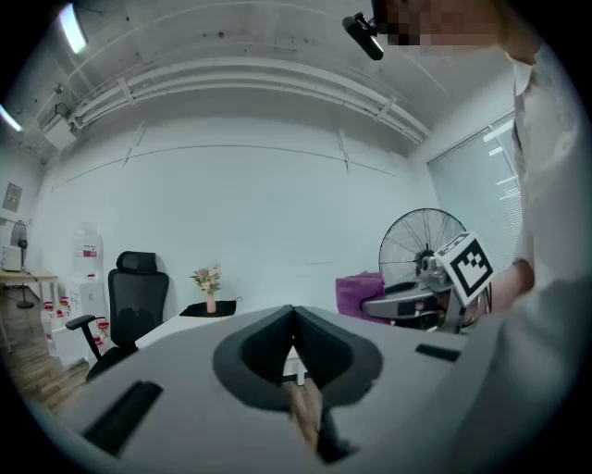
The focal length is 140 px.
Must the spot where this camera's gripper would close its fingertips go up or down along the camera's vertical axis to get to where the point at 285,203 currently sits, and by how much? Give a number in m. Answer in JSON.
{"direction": "up", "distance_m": 0.346}

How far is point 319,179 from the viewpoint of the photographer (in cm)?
130.4

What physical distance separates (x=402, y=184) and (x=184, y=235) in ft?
8.66

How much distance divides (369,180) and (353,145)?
51.8cm

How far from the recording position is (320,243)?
119.3 centimetres

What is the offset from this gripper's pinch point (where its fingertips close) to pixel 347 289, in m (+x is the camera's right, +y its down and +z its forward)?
(0.068, 0.025, 0.085)

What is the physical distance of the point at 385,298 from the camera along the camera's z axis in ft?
0.54

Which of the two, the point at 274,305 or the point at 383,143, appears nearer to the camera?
the point at 274,305

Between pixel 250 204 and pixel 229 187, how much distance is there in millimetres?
236

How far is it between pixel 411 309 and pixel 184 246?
4.206 ft

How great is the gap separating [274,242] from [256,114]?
59.25 inches

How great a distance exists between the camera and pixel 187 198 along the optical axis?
0.97 metres

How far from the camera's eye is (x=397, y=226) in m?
1.04

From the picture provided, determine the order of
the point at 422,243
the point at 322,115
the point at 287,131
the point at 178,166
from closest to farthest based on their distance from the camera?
the point at 422,243
the point at 178,166
the point at 287,131
the point at 322,115

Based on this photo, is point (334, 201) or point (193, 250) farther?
point (334, 201)

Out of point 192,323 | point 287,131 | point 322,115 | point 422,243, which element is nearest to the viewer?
point 192,323

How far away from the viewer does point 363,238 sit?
1.32 meters

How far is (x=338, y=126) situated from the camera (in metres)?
1.54

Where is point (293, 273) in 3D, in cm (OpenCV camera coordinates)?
(-2.1, 29.2, 109.5)

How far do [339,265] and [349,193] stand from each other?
0.74m

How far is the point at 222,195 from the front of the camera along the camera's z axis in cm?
105.3

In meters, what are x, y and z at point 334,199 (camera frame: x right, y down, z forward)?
(0.370, -0.367, 1.303)

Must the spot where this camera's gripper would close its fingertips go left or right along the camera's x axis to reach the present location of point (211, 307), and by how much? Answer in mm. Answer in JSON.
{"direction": "left", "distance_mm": 566}

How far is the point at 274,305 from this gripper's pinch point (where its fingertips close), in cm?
104.1

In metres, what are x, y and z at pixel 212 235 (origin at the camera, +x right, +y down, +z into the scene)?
(-0.651, -0.012, 0.988)

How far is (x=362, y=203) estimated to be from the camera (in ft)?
4.55

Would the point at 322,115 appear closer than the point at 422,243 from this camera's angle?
No
